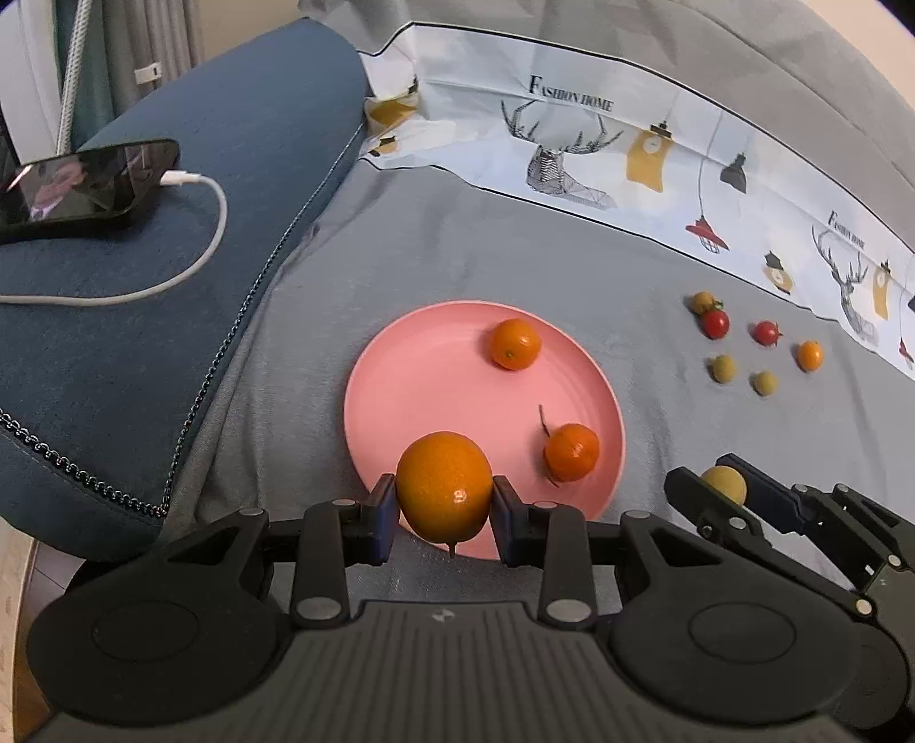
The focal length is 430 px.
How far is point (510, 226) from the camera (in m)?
0.428
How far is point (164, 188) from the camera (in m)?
0.180
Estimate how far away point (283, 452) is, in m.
0.255
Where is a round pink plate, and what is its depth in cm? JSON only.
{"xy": [427, 375], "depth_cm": 30.9}
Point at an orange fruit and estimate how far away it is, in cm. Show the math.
Location: (513, 342)
Edge pixels: (503, 367), (526, 321)
Span in the image = √((526 − 503)² + (367 − 321)²) = 51 px
Actual span ≈ 3.9 cm
Distance from the camera = focal length × actual span / span in the image = 430 × 3.9 / 51 = 32.9 cm
